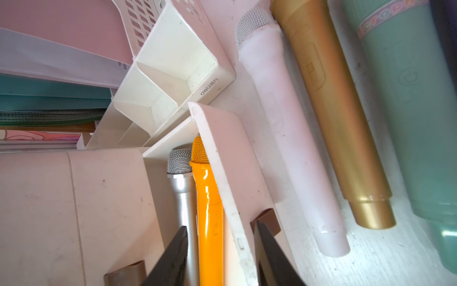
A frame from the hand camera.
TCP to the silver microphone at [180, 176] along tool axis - 115 millimetres
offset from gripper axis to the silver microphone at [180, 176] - left 59 millimetres, down 48 millimetres
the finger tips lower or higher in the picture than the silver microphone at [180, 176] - lower
